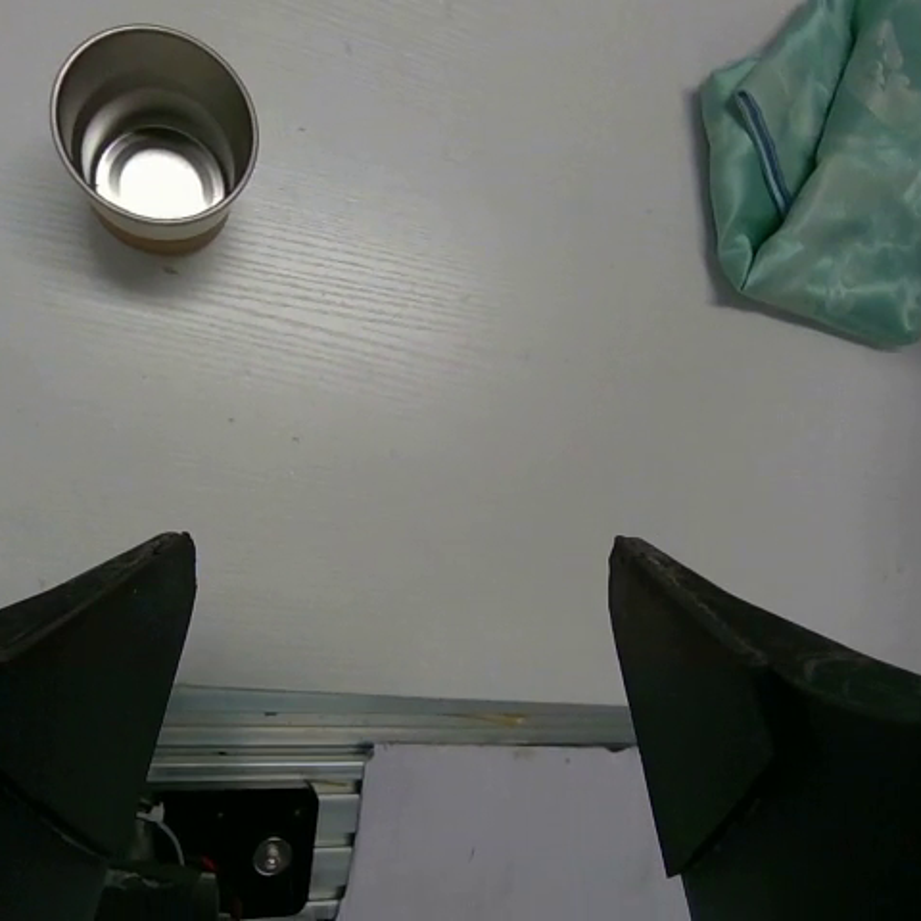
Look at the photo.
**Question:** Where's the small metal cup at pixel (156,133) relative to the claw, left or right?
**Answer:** Looks like left.

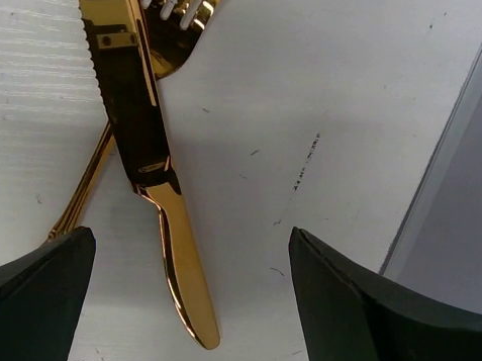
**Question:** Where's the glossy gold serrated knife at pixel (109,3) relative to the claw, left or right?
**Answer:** Looks like left.

